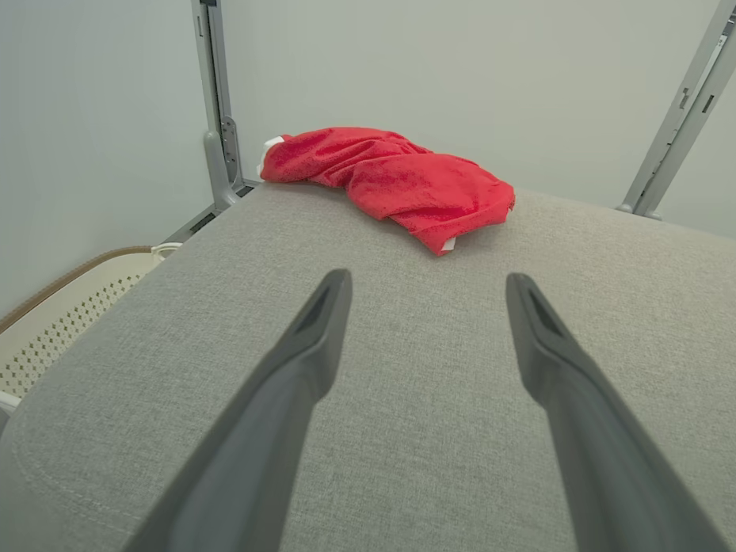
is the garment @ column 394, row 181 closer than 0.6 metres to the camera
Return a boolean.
true
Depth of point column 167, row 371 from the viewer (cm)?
27.3 centimetres
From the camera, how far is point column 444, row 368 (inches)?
10.7 inches
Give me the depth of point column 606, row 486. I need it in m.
0.053 metres
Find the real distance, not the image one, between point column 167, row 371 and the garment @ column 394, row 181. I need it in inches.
9.8 inches
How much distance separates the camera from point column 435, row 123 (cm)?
84.7 centimetres
